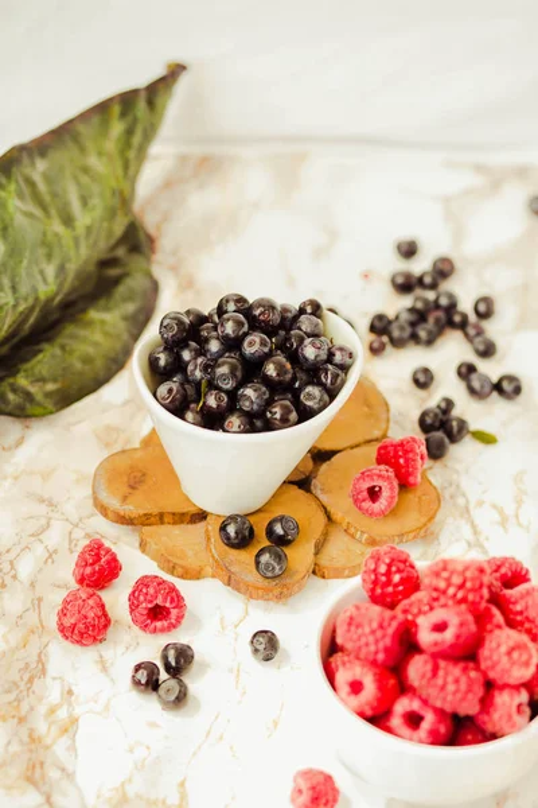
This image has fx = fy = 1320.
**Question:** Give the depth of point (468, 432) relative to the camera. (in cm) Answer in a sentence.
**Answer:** From the lens, point (468, 432) is about 60.8 cm away.

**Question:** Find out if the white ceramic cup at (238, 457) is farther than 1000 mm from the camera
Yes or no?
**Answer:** no

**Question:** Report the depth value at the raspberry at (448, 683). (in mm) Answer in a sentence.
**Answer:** From where the picture was taken, the raspberry at (448, 683) is about 415 mm away.

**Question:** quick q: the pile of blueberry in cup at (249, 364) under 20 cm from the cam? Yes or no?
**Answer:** no

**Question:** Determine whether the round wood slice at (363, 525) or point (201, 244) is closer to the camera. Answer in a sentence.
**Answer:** Between the round wood slice at (363, 525) and point (201, 244), the one closer to the camera is the round wood slice at (363, 525).

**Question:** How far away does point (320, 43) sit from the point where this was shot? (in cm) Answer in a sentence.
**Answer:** From where the picture was taken, point (320, 43) is about 71.7 cm away.

